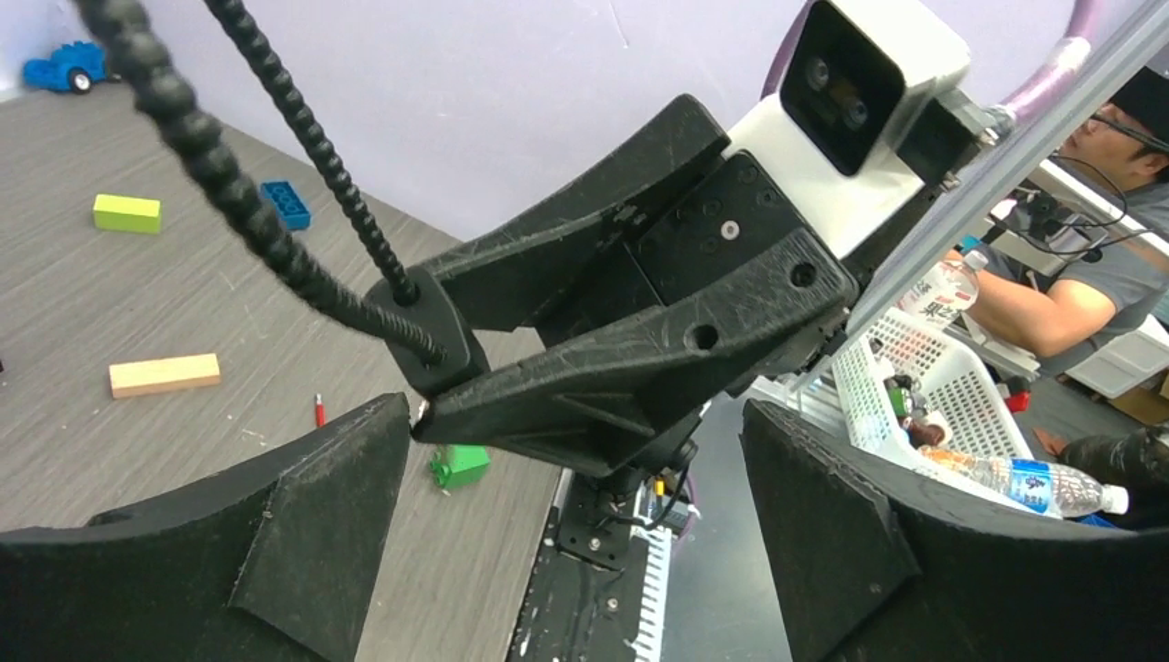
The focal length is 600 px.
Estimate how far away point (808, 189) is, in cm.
19.0
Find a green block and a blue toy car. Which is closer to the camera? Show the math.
Green block: pixel (123, 214), depth ≈ 57.5 cm
Blue toy car: pixel (75, 68), depth ≈ 68.0 cm
Depths: 57.5 < 68.0
Closer to the camera: green block
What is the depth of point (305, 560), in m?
0.093
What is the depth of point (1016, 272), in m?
1.173
